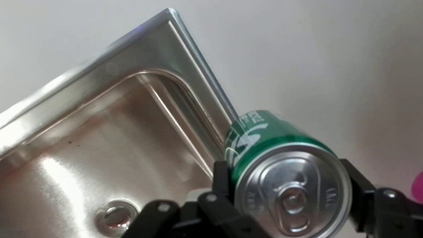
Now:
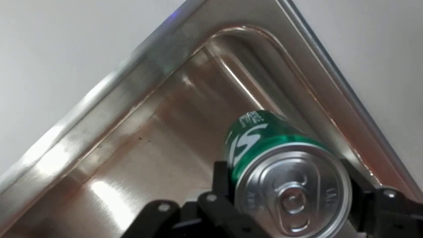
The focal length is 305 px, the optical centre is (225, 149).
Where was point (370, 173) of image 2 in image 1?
hidden
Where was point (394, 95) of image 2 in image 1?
hidden
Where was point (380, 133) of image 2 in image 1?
hidden
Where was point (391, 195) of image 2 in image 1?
on the gripper
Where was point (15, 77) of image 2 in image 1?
out of view
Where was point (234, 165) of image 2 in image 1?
on the gripper
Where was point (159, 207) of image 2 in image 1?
on the gripper
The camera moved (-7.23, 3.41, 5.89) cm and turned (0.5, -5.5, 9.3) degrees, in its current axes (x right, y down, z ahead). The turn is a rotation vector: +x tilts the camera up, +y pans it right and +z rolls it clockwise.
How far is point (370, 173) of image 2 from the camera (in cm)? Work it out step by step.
In image 1: hidden, so can't triangulate
Depth ≈ 36.0 cm
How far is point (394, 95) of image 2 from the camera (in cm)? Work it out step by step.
In image 1: hidden, so can't triangulate
Depth ≈ 32.7 cm
